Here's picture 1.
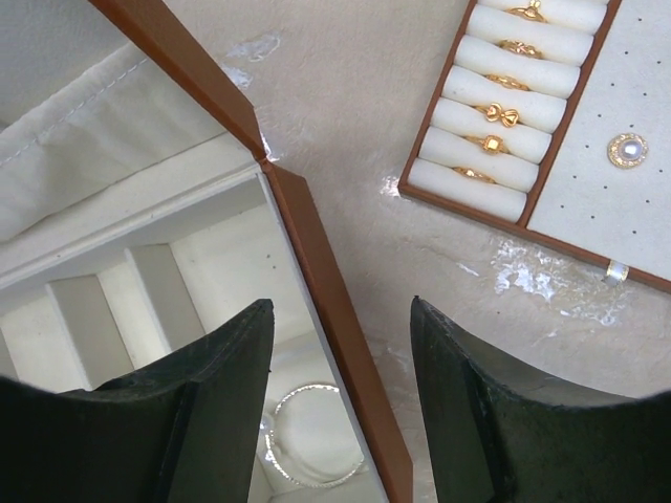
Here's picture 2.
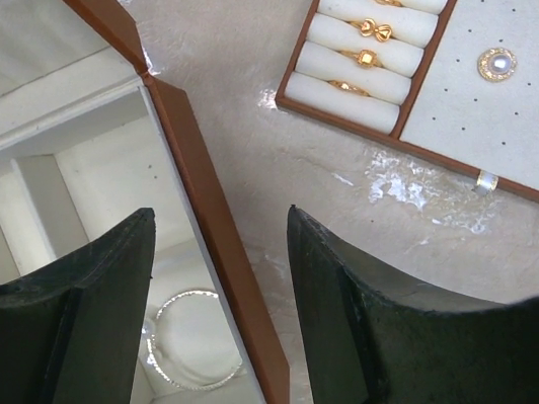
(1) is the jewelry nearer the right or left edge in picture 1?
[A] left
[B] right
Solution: [B] right
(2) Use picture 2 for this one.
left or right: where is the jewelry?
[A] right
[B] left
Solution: [A] right
